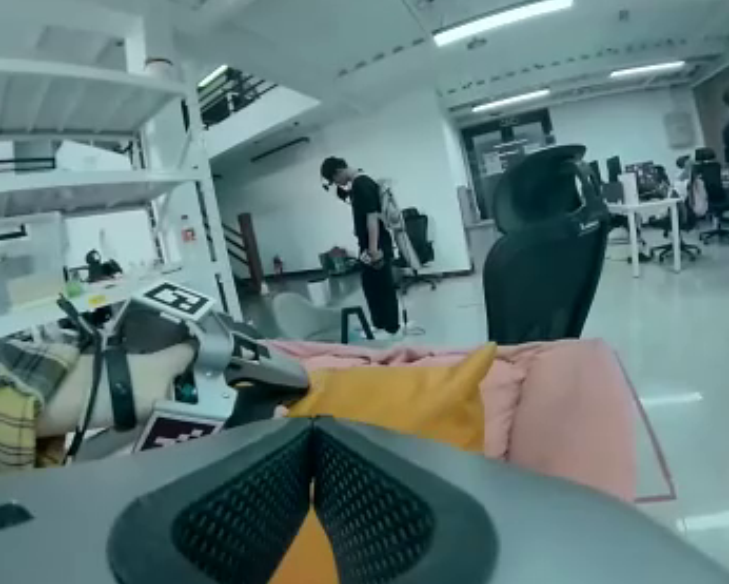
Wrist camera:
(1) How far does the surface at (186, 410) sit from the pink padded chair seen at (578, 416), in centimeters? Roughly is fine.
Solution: About 41 cm.
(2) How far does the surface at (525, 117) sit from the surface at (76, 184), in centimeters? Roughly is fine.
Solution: About 546 cm.
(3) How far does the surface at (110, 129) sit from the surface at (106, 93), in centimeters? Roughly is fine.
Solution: About 41 cm.
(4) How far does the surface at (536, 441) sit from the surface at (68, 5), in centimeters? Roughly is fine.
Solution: About 249 cm.
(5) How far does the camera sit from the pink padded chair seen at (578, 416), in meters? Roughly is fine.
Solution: The depth is 0.34 m.
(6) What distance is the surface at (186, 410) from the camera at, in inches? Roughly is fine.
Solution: Roughly 8 in from the viewpoint.
